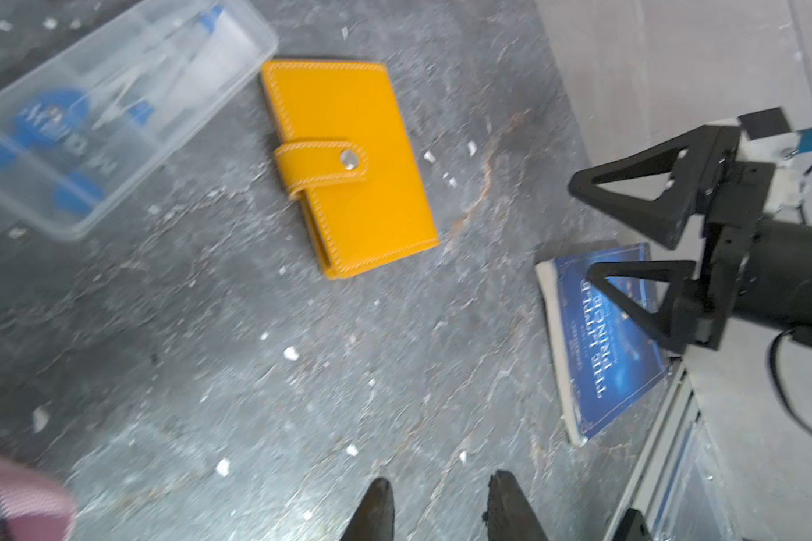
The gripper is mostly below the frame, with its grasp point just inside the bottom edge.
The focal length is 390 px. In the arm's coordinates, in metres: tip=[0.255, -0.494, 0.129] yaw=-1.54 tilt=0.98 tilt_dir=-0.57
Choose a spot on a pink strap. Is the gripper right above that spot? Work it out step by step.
Pink strap: at (45, 514)
Where the gripper would land: (275, 459)
Gap right in the picture ≈ -0.072 m
Gap up in the picture ≈ -0.009 m
Picture right, in the arm's axes = (cos(yaw), sin(yaw)) = (cos(-1.54), sin(-1.54)) = (0.031, -1.000)
Picture up, in the arm's axes = (-sin(yaw), cos(yaw)) = (1.000, 0.031)
Move = gap right · picture right + gap up · picture up = -0.072 · (0.031, -1.000) + (-0.009) · (1.000, 0.031) = (-0.011, 0.072) m
Goal = tip + move = (0.255, -0.494) + (-0.011, 0.072) = (0.244, -0.422) m
Distance to move = √((-0.011)² + 0.072²) = 0.073 m
Lined up (within 0.02 m)? 0.073 ≥ 0.02, so no
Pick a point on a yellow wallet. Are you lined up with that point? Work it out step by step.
Yellow wallet: at (344, 153)
Where the gripper would land: (275, 459)
Gap right in the picture ≈ 0.009 m
Gap up in the picture ≈ 0.139 m
Picture right, in the arm's axes = (cos(yaw), sin(yaw)) = (cos(-1.54), sin(-1.54)) = (0.031, -1.000)
Picture up, in the arm's axes = (-sin(yaw), cos(yaw)) = (1.000, 0.031)
Move = gap right · picture right + gap up · picture up = 0.009 · (0.031, -1.000) + 0.139 · (1.000, 0.031) = (0.139, -0.005) m
Goal = tip + move = (0.255, -0.494) + (0.139, -0.005) = (0.394, -0.499) m
Distance to move = √(0.139² + (-0.005)²) = 0.139 m
Lined up (within 0.02 m)? 0.139 ≥ 0.02, so no
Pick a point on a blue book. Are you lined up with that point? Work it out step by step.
Blue book: at (608, 362)
Where the gripper would land: (275, 459)
Gap right in the picture ≈ 0.292 m
Gap up in the picture ≈ 0.057 m
Picture right, in the arm's axes = (cos(yaw), sin(yaw)) = (cos(-1.54), sin(-1.54)) = (0.031, -1.000)
Picture up, in the arm's axes = (-sin(yaw), cos(yaw)) = (1.000, 0.031)
Move = gap right · picture right + gap up · picture up = 0.292 · (0.031, -1.000) + 0.057 · (1.000, 0.031) = (0.066, -0.290) m
Goal = tip + move = (0.255, -0.494) + (0.066, -0.290) = (0.321, -0.784) m
Distance to move = √(0.066² + (-0.290)²) = 0.297 m
Lined up (within 0.02 m)? 0.297 ≥ 0.02, so no
